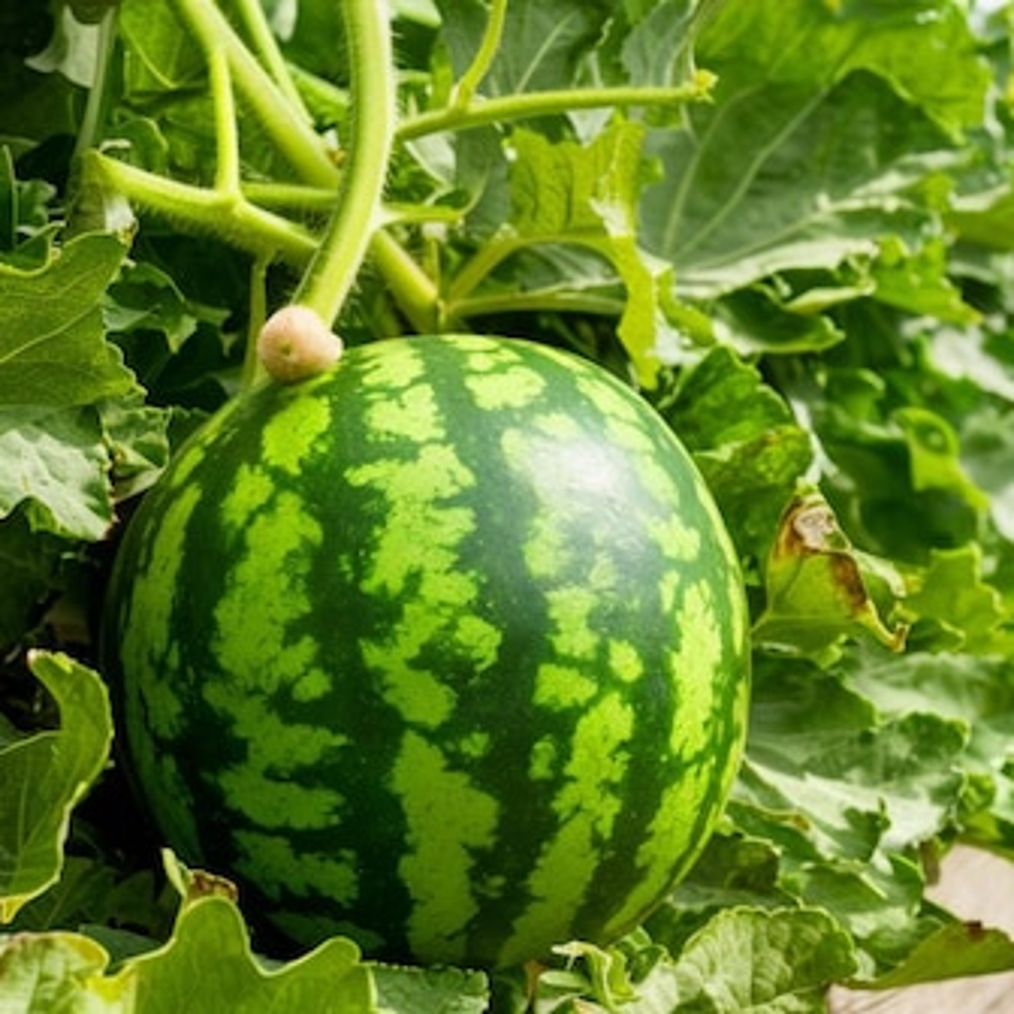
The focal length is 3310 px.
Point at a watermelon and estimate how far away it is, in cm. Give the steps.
Pixel: (433, 650)
Opposite edges: (119, 565), (740, 740)
Apparent size = sqrt((740 - 119)^2 + (740 - 565)^2) = 645 px
True size: about 24.1 cm
Depth = focal length * true size / apparent size = 3310 * 24.1 / 645 = 123.7 cm
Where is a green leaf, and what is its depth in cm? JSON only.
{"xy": [7, 807], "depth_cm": 121.9}
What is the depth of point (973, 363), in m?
1.468
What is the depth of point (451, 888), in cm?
123.3
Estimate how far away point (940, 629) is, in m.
1.336
